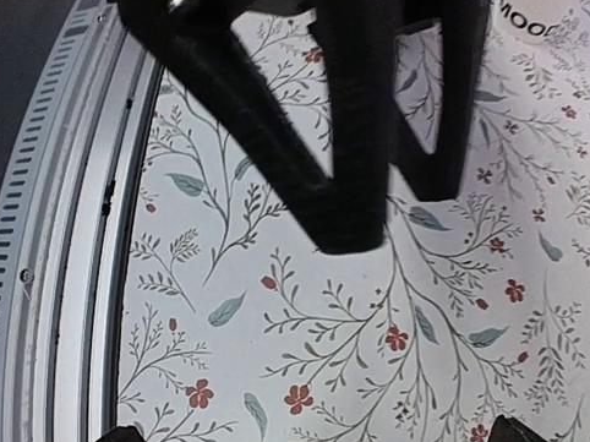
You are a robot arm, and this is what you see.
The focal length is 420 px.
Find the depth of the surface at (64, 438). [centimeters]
23.1 centimeters.
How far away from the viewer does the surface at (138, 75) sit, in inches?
13.6 inches.
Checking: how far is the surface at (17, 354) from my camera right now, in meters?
0.251 meters.
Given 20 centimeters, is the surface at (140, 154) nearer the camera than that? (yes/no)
No.
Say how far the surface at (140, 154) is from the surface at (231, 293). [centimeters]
13.6 centimeters.
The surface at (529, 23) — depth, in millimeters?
340 millimeters.
